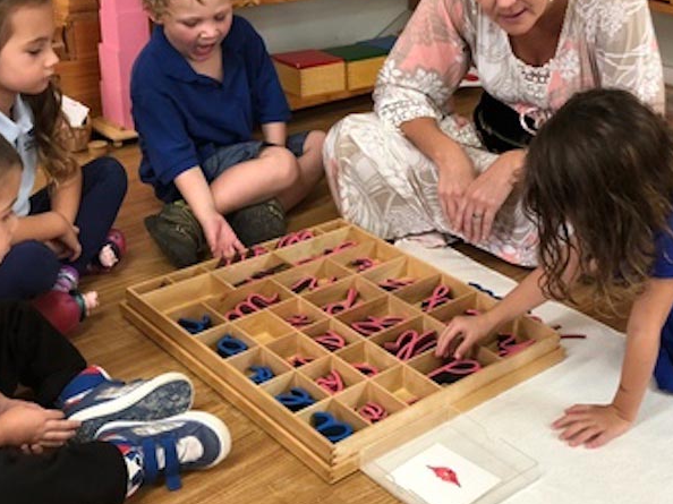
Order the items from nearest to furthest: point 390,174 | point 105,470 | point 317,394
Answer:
point 105,470, point 317,394, point 390,174

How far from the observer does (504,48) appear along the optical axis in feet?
6.16

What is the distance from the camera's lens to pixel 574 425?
145 cm

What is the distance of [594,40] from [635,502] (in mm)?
854

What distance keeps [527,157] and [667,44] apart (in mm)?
2013

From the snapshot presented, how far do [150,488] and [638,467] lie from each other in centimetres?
69

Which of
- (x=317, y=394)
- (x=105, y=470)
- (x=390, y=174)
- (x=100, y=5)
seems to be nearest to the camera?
(x=105, y=470)

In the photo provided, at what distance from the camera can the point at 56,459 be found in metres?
1.27

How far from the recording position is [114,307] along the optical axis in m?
1.87

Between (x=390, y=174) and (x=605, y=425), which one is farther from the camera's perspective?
(x=390, y=174)

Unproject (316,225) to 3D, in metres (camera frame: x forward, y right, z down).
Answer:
(2.10, -0.04, -0.06)

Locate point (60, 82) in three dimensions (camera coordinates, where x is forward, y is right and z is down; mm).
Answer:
(2682, -735, -455)

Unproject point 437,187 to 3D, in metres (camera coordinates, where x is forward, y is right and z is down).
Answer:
(1.98, 0.20, -0.13)

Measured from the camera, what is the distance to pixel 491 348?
1.66m

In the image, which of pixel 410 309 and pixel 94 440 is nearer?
pixel 94 440

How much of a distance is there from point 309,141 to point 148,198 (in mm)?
407

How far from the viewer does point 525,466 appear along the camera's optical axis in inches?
54.1

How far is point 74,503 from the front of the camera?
1.27 meters

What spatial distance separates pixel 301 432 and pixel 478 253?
2.50ft

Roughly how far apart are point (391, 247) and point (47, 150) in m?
0.66

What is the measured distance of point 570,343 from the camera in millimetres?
1694

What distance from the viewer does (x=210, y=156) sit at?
2.15 meters

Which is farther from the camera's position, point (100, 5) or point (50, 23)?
point (100, 5)
